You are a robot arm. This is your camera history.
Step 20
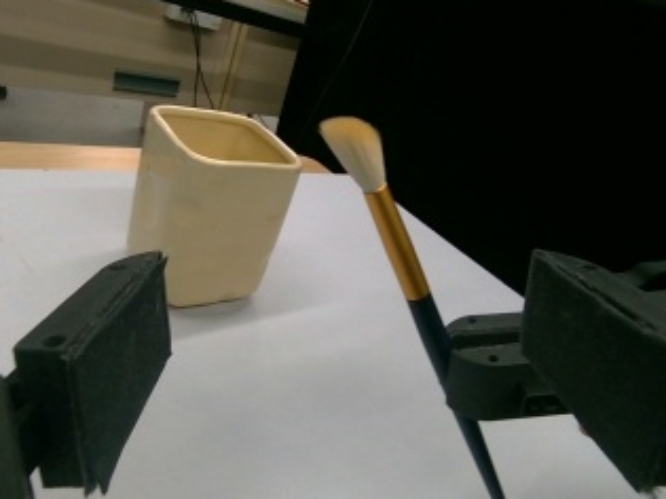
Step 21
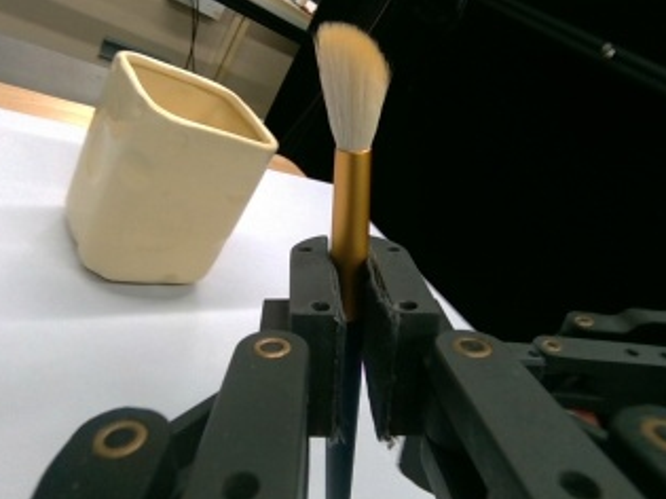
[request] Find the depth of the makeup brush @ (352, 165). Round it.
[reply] 9 centimeters.
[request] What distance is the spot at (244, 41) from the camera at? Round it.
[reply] 146 centimeters.
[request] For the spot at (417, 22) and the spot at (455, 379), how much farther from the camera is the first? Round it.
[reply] 111 centimeters.
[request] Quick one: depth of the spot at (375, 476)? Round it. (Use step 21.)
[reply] 25 centimeters.
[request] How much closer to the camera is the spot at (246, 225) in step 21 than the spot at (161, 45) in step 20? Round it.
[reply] 93 centimeters.
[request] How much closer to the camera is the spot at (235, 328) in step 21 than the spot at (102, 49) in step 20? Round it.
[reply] 96 centimeters.
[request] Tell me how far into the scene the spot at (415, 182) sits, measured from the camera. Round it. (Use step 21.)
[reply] 117 centimeters.
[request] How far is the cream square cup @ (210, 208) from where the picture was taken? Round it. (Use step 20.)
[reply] 25 centimeters.
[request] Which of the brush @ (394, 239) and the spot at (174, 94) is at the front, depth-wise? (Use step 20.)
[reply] The brush @ (394, 239).
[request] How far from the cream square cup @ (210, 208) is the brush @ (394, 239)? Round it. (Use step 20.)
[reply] 15 centimeters.
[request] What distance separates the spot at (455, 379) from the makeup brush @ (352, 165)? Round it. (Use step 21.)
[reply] 4 centimeters.
